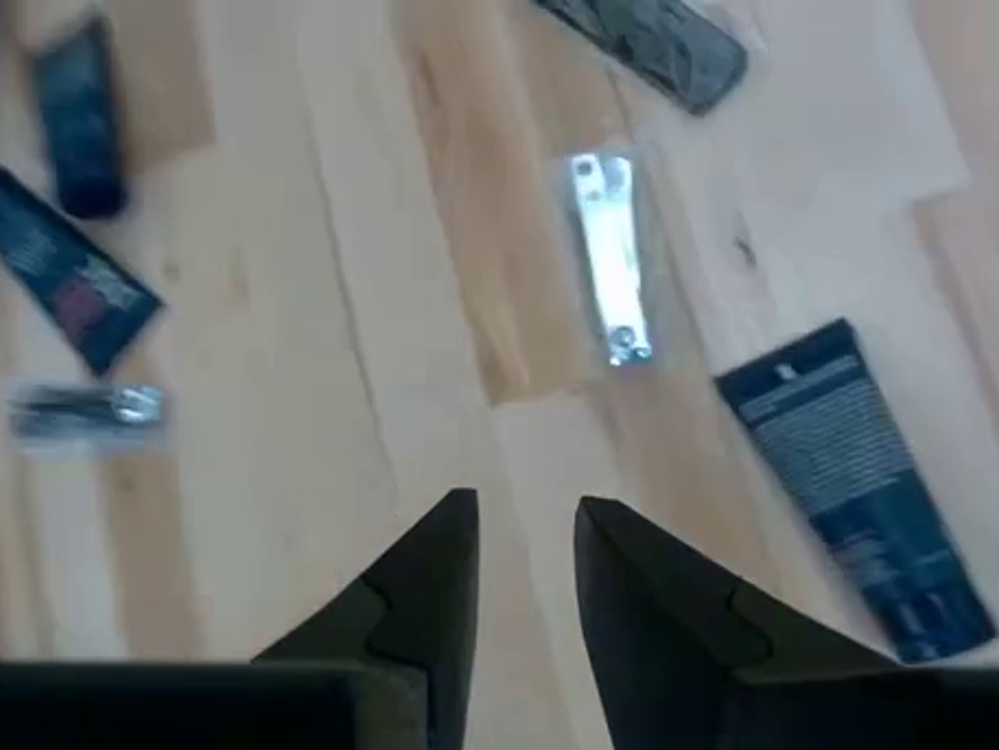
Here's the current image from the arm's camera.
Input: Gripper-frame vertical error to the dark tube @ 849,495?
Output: down: 4.7 centimetres
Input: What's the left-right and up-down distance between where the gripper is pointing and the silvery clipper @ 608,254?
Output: right: 4.2 centimetres and up: 1.4 centimetres
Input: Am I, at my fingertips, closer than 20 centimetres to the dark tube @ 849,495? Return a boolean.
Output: true
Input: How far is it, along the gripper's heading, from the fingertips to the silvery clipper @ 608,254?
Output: 16.1 centimetres
